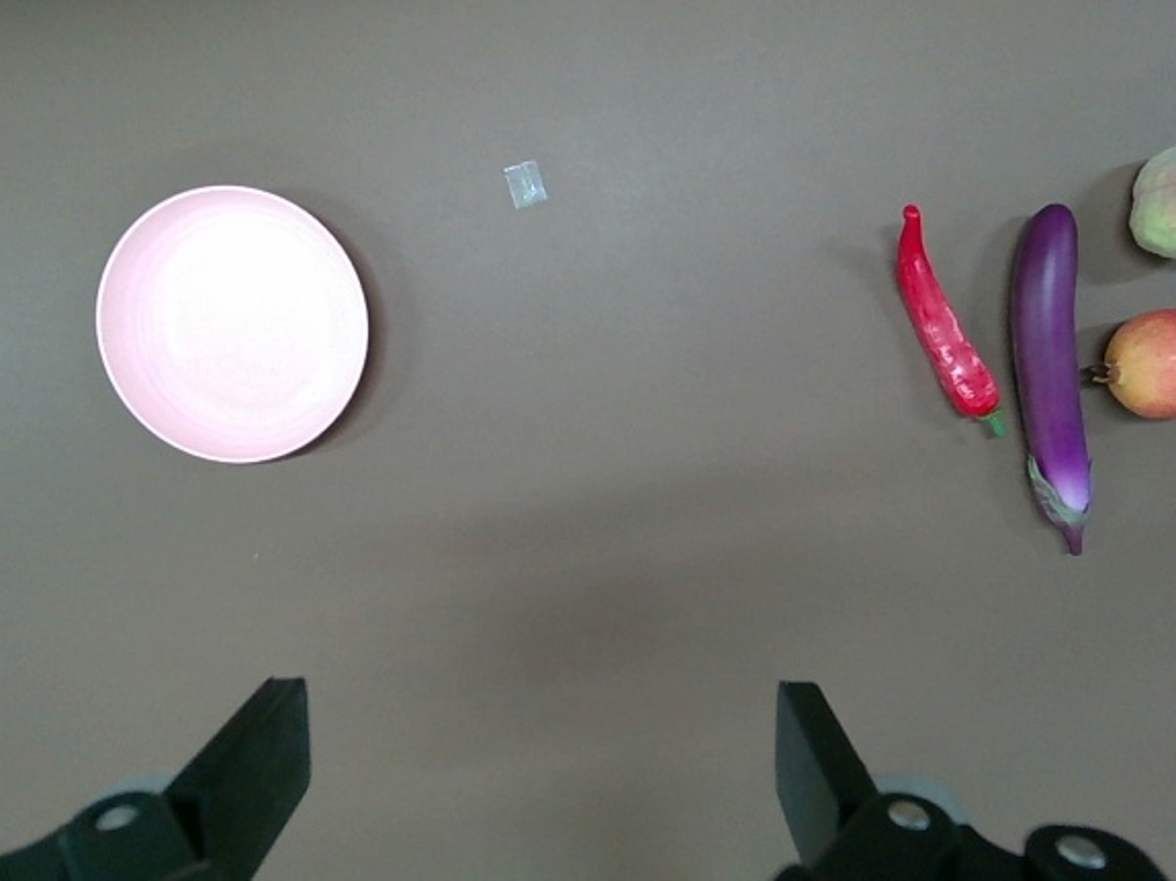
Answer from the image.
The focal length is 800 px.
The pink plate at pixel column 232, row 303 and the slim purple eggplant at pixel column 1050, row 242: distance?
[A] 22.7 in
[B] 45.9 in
[A]
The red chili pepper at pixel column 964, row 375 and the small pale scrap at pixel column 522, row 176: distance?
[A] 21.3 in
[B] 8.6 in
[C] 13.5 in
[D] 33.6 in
[C]
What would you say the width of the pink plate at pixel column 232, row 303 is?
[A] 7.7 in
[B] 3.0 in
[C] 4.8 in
[A]
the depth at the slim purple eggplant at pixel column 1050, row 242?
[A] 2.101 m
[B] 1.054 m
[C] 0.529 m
[C]
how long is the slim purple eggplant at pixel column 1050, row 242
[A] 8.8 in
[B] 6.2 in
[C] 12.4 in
[A]
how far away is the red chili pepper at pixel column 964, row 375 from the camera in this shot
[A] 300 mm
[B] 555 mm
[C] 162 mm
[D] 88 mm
[B]
